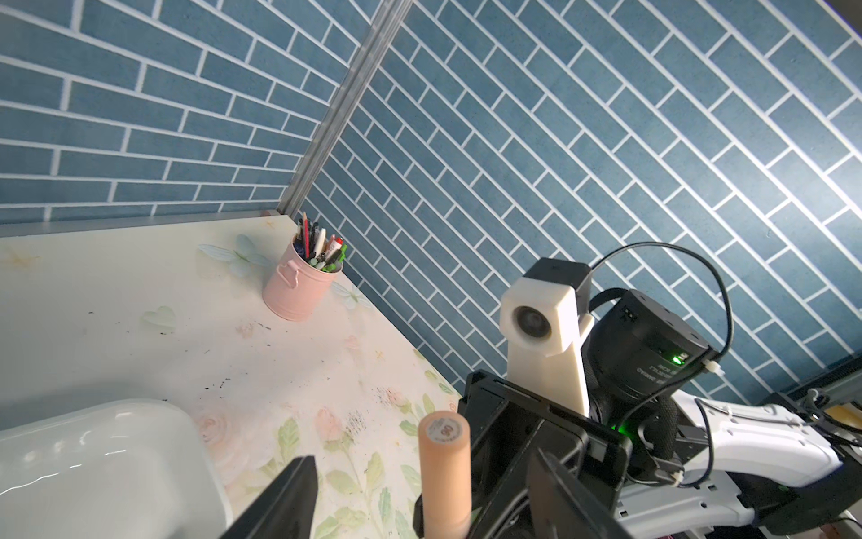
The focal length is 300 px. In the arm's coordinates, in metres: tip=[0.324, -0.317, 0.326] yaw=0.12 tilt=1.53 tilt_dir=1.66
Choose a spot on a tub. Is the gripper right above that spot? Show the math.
Tub: pixel (117, 448)
Going straight down, the gripper lands: below the picture
Error right in the picture ≈ -0.121 m
Error up in the picture ≈ 0.119 m
Picture right, in the arm's axes = (cos(yaw), sin(yaw)) = (cos(0.12), sin(0.12)) = (0.993, 0.120)
Picture up, in the arm's axes = (-sin(yaw), cos(yaw)) = (-0.120, 0.993)
Move = error right · picture right + error up · picture up = -0.121 · (0.993, 0.120) + 0.119 · (-0.120, 0.993) = (-0.134, 0.104) m
Goal = tip + move = (0.324, -0.317) + (-0.134, 0.104) = (0.190, -0.213) m
Distance to move = √((-0.134)² + 0.104²) = 0.170 m
Lined up (within 0.02 m)? 0.170 ≥ 0.02, so no
